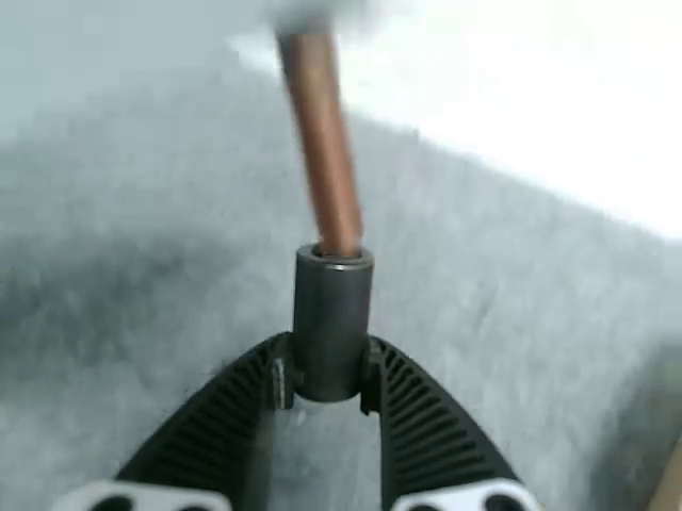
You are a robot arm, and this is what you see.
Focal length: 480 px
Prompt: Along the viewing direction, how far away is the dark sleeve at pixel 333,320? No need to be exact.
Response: around 12 centimetres

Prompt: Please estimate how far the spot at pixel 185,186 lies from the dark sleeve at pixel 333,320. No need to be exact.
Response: around 25 centimetres

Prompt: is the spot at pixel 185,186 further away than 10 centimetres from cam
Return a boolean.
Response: true

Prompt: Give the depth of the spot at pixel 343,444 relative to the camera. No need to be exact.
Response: around 20 centimetres

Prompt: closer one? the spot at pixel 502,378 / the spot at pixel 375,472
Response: the spot at pixel 375,472

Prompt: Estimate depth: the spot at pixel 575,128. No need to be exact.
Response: around 39 centimetres

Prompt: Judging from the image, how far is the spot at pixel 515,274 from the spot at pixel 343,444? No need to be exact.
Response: around 17 centimetres

